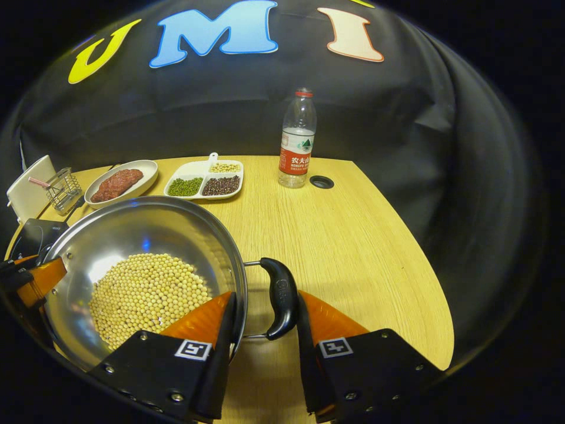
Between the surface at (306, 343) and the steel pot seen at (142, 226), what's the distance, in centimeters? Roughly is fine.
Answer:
About 24 centimeters apart.
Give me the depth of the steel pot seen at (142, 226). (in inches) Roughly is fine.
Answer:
It's about 8 inches away.
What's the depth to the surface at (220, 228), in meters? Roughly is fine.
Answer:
About 0.17 meters.
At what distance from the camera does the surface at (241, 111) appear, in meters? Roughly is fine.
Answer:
Looks like 0.41 meters.
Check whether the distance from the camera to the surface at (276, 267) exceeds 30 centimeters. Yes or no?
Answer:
No
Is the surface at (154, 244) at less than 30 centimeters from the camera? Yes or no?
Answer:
Yes
